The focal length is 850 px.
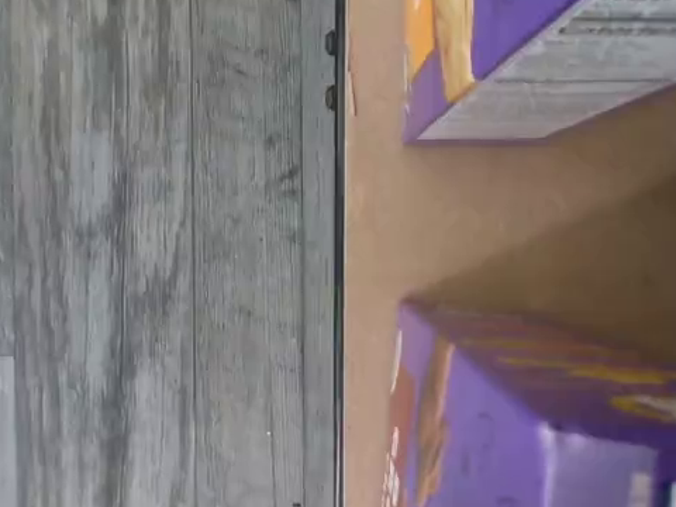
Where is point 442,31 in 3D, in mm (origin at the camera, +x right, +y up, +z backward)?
(24, 52, -198)

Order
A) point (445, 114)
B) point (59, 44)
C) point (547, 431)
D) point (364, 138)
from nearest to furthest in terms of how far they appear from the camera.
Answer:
1. point (547, 431)
2. point (445, 114)
3. point (364, 138)
4. point (59, 44)

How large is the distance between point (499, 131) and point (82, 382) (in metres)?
0.213

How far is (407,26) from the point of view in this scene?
0.867 feet

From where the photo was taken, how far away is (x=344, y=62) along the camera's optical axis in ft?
0.997

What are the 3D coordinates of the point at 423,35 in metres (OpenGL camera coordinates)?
(0.023, 0.059, -0.230)

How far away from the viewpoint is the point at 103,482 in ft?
1.205

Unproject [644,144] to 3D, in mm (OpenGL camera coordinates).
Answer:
(108, 38, -300)

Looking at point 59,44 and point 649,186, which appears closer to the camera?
point 649,186

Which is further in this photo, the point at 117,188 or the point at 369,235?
the point at 117,188

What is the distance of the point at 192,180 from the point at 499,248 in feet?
0.459

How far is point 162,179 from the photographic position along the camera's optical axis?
366 mm

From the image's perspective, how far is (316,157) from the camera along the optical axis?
0.368 meters

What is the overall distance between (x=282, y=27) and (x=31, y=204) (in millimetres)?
131

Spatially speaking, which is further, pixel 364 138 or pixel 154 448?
pixel 154 448

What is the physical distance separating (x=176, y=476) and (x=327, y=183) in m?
0.143

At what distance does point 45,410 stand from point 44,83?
13.9cm

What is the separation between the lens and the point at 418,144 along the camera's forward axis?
0.292 m

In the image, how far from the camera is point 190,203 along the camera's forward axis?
366 millimetres

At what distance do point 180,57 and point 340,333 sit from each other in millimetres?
142

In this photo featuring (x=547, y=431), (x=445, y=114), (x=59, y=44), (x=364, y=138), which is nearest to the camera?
(x=547, y=431)

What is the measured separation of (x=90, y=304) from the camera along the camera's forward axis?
14.38 inches

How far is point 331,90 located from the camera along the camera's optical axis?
12.42 inches
